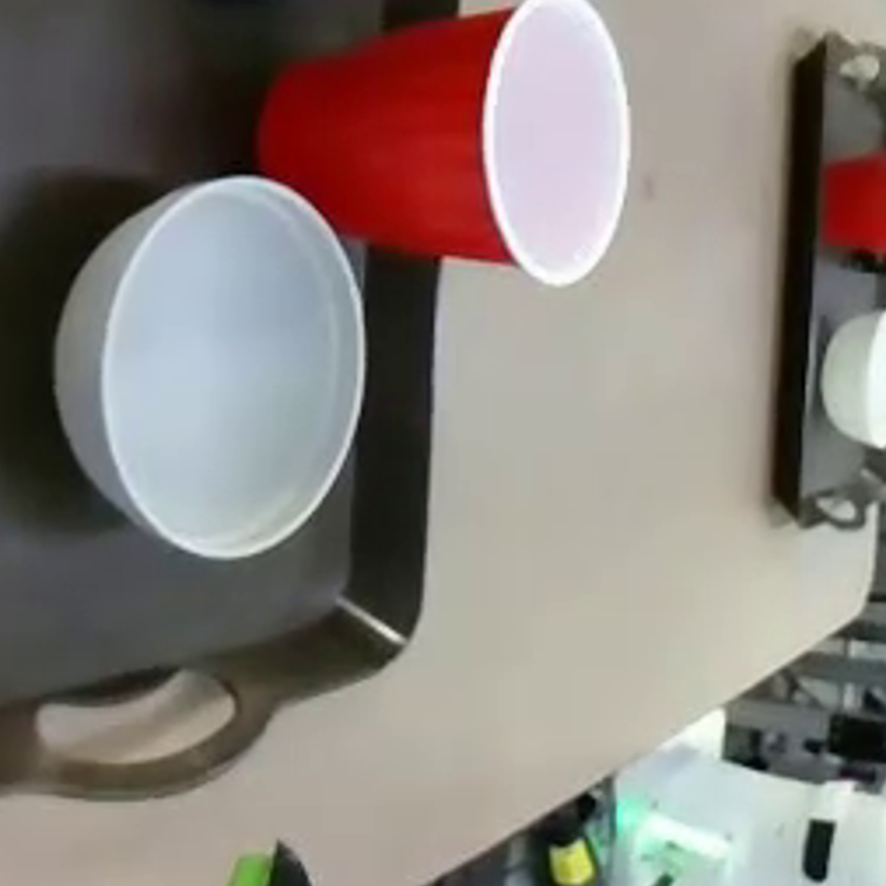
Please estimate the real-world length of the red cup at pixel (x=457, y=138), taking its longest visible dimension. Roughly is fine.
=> ~5 inches
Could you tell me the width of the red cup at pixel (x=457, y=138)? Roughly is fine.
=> ~3 inches
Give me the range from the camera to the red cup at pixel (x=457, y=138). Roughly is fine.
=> ~15 inches
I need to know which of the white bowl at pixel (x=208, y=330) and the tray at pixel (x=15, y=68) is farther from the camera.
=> The white bowl
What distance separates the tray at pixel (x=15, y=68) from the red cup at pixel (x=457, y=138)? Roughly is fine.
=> ~5 inches
